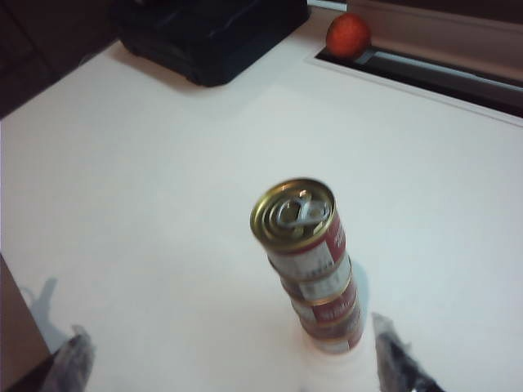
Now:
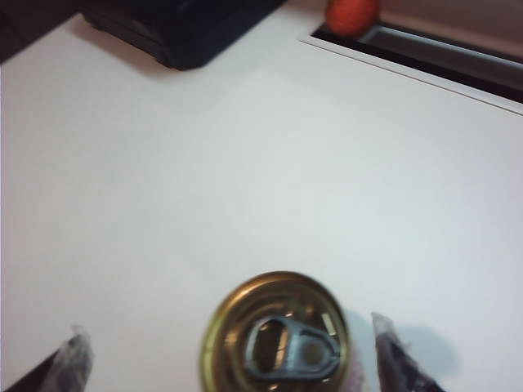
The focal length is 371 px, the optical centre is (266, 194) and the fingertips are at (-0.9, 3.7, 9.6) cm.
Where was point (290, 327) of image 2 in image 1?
[303, 203]
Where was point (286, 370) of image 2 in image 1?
[299, 220]
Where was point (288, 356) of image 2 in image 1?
[300, 215]
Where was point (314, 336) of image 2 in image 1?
[315, 205]
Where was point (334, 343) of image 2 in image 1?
[326, 207]
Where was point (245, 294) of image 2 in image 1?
[278, 190]
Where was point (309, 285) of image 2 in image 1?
[313, 185]
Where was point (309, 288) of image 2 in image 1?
[313, 187]
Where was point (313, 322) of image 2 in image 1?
[315, 199]
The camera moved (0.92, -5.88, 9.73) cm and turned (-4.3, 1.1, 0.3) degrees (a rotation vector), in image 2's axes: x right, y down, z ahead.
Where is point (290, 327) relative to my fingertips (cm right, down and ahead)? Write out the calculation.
Same point in image 1: (303, 203)
Lens distortion: small
With the camera's turn undone = (303, 203) rotated by (4.3, -1.1, -0.3) degrees = (296, 175)
Disparity in y = 175 - 327 = -152 px
Pixels from centre = 175 - 194 = -19 px
Depth = (focal length * move down - pixels from centre * move ahead) / disparity = (371 * (-5.88) - (-19) * 9.73) / (-152) = (-2181.48 - (-184.87)) / (-152) = -1996.61 / (-152) = 13.1 cm
Right of the camera = (x - centre x) * depth / focal length = (290 - 266) * 13.1 / 371 = 0.8 cm
Down from the camera = (y - centre y) * depth / focal length = (327 - 194) * 13.1 / 371 = 4.7 cm
From the fingertips = (right, down, depth) - fingertips = (0.8, 4.7, 13.1) - (-0.9, 3.7, 9.6) = (1.7, 1.0, 3.5) cm
If I closed now, would that point be between the fingertips? no
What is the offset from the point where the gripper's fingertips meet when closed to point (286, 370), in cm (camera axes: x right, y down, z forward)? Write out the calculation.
Same point in image 1: (299, 220)
Lens distortion: small
With the camera's turn undone = (299, 220) rotated by (4.3, -1.1, -0.3) degrees = (292, 192)
Disparity in y = 192 - 370 = -178 px
Pixels from centre = 192 - 194 = -2 px
Depth = (focal length * move down - pixels from centre * move ahead) / disparity = (371 * (-5.88) - (-2) * 9.73) / (-178) = (-2181.48 - (-19.46)) / (-178) = -2162.02 / (-178) = 12.1 cm
Right of the camera = (x - centre x) * depth / focal length = (286 - 266) * 12.1 / 371 = 0.7 cm
Down from the camera = (y - centre y) * depth / focal length = (370 - 194) * 12.1 / 371 = 5.7 cm
From the fingertips = (right, down, depth) - fingertips = (0.7, 5.7, 12.1) - (-0.9, 3.7, 9.6) = (1.6, 2.0, 2.5) cm
If I closed now, would that point be between the fingertips? no
